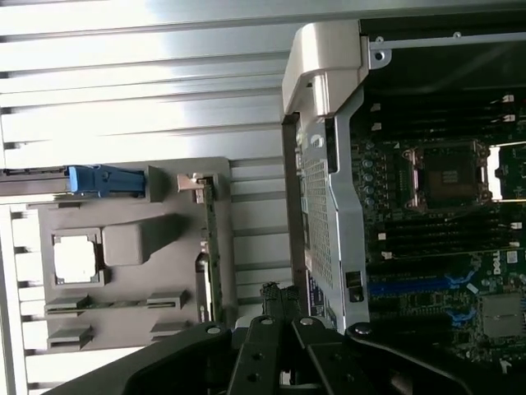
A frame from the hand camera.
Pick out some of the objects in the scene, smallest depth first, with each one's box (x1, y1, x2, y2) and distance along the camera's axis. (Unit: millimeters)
green computer motherboard: [350, 90, 526, 373]; 353 mm
gray foam tray: [39, 158, 237, 350]; 366 mm

